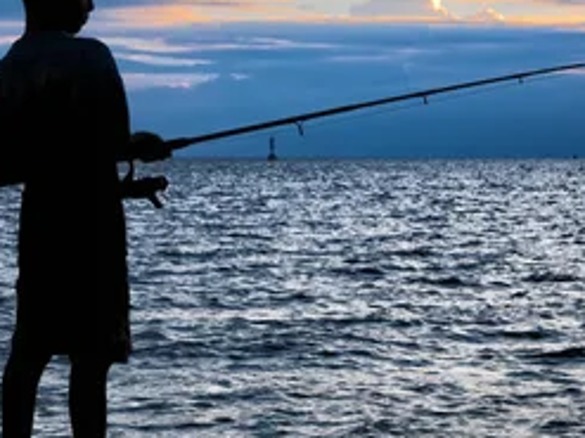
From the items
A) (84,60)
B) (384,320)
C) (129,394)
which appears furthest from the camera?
(384,320)

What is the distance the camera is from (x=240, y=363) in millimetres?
19033

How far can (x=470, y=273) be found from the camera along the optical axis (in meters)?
35.3

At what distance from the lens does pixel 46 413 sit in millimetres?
14725

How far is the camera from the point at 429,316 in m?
25.1

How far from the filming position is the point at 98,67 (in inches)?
215

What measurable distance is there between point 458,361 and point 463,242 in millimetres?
30667

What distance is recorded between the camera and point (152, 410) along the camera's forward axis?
50.1ft

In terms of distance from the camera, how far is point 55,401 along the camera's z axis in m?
15.5

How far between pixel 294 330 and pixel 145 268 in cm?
1563

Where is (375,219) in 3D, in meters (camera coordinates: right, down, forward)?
(4.32, 0.00, 69.70)

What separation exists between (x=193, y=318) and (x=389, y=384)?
8.37 meters

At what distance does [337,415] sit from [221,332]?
777 cm

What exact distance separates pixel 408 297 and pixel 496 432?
14.9 metres

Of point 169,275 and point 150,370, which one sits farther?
point 169,275

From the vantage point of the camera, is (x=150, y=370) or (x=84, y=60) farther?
(x=150, y=370)

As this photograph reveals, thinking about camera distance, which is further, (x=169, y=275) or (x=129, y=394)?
(x=169, y=275)

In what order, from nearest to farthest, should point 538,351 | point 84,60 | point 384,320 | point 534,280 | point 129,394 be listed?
point 84,60
point 129,394
point 538,351
point 384,320
point 534,280

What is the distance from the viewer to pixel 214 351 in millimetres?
20270

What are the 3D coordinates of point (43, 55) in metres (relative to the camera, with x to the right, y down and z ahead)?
(-1.00, -0.66, 5.49)

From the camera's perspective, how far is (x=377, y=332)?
74.3ft

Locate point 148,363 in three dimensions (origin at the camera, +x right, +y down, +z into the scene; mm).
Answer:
(-2006, 2011, 19111)

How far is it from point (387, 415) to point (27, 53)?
1014 cm
